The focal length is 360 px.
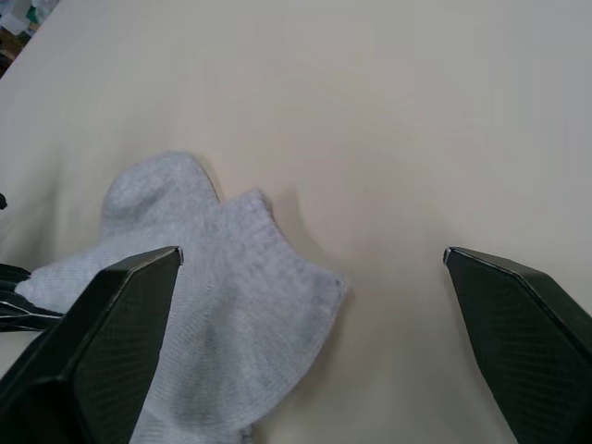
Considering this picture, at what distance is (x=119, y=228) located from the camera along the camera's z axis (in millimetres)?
214

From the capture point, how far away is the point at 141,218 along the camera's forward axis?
207 mm

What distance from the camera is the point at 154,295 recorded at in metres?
0.08

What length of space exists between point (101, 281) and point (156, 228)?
129 mm

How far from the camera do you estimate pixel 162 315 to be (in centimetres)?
9.0

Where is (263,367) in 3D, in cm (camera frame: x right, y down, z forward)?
(-1.0, 4.8, 11.6)

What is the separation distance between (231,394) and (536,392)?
87 mm

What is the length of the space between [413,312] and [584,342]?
5.3 cm

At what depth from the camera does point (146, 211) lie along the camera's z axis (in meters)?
0.21

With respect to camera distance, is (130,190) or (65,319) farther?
(130,190)

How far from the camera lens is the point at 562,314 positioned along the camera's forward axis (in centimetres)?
6.2

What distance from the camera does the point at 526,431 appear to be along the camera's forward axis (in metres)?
0.07

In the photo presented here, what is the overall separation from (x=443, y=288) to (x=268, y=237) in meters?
0.07

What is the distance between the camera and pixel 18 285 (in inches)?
7.97

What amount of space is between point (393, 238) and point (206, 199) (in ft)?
0.33

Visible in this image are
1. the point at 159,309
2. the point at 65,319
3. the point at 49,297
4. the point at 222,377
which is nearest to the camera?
the point at 65,319

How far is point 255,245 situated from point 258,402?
56mm

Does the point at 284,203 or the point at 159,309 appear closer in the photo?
the point at 159,309

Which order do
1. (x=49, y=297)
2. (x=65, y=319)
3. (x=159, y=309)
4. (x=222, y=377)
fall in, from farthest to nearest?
(x=49, y=297), (x=222, y=377), (x=159, y=309), (x=65, y=319)

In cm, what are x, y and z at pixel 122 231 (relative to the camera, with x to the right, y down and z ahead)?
(-10.0, 0.8, 21.2)

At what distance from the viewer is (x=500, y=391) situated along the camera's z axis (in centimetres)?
7.7

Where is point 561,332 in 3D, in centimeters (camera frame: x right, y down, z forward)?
(4.6, 2.0, 6.0)
